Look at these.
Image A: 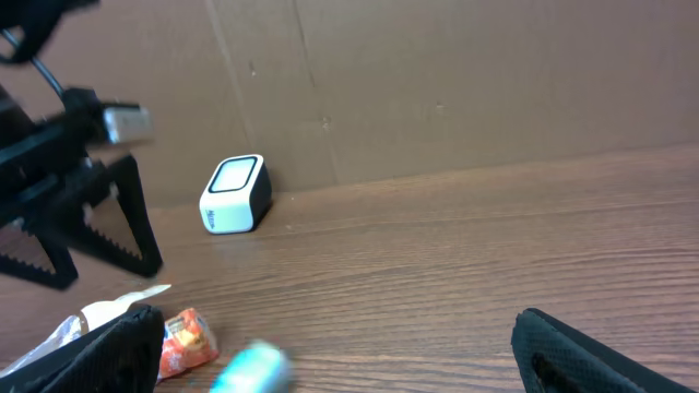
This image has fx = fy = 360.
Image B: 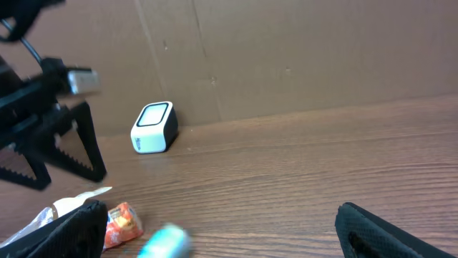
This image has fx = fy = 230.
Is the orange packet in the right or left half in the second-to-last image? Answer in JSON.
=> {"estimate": "left"}
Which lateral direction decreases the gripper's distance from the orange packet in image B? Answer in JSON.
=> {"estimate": "left"}
